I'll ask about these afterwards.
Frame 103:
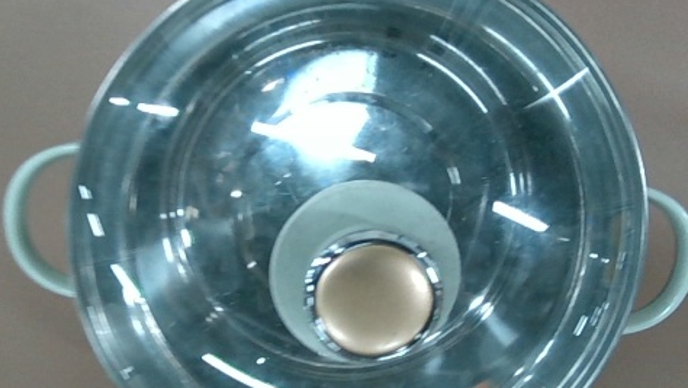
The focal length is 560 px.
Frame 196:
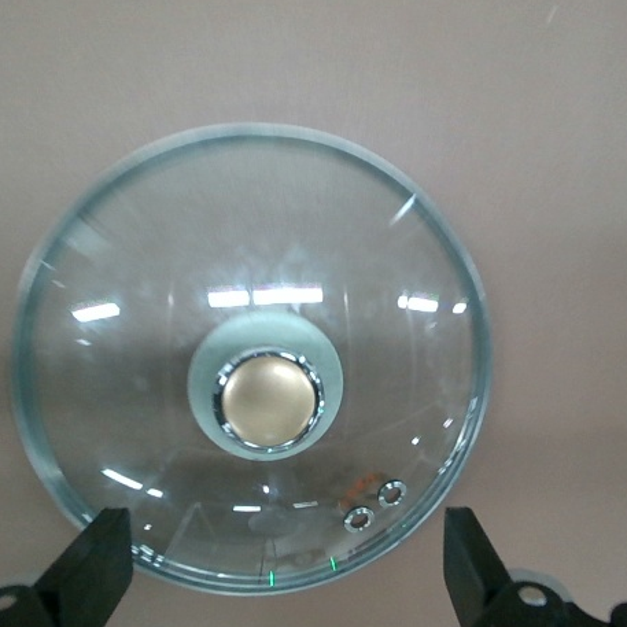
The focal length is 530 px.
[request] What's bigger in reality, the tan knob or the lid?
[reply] The lid
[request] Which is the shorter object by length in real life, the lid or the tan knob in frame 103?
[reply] The tan knob
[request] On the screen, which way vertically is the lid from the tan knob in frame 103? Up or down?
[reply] Up
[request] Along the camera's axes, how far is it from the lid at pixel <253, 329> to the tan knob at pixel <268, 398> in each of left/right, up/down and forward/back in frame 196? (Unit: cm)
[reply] Right: 1 centimetre; down: 3 centimetres; back: 2 centimetres
